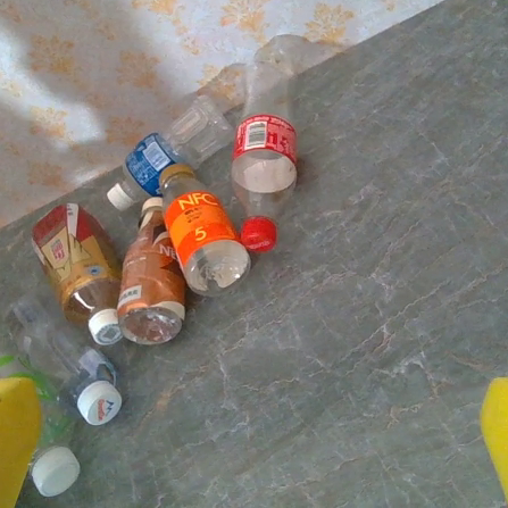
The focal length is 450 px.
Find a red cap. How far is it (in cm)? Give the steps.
Location: (258, 228)
Endpoints: (241, 234), (276, 234)
Size in the image = 276 - 241 = 35 px
True size ≈ 3.0 cm
Distance = focal length · true size / size in the image = 450 · 3.0 / 35 = 38.6 cm
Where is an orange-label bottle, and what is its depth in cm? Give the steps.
Location: (198, 221)
Endpoints: (171, 236), (224, 210)
Size in the image = √((224 - 171)² + (236 - 210)²) = 59 px
True size ≈ 5.3 cm
Distance = focal length · true size / size in the image = 450 · 5.3 / 59 = 40.4 cm
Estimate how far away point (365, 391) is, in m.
0.30
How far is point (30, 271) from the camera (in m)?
0.58
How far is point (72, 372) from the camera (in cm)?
38.2
